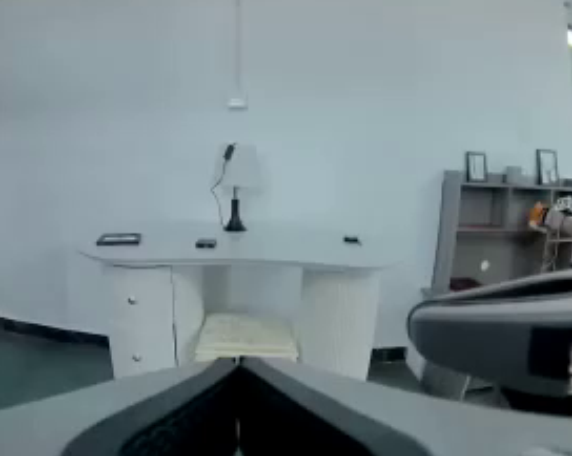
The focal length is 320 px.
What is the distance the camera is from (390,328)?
1.721 meters

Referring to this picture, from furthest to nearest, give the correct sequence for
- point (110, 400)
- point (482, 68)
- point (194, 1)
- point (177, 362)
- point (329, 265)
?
point (482, 68), point (194, 1), point (177, 362), point (329, 265), point (110, 400)

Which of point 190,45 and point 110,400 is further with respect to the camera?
point 190,45

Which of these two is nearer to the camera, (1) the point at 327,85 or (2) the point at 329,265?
(2) the point at 329,265

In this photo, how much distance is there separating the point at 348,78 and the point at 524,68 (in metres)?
1.102

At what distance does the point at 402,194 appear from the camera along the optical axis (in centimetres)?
157.2

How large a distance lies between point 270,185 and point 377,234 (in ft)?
1.949

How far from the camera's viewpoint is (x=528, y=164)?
1608 millimetres

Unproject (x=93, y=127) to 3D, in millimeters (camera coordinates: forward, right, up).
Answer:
(1368, -962, 504)

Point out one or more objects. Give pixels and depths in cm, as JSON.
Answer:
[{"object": "drawer column", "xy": [141, 316], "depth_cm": 103.2}]

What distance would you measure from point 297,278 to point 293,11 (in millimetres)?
1328

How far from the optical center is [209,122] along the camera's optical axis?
1.423m

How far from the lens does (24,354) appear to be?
1.389 m

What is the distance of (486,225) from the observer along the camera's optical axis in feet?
5.263

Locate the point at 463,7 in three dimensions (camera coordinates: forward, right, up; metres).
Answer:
(1.414, 1.007, 1.172)

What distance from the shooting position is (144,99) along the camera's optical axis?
1.368 metres

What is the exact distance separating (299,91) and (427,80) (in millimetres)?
669

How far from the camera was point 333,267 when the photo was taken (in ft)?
3.285
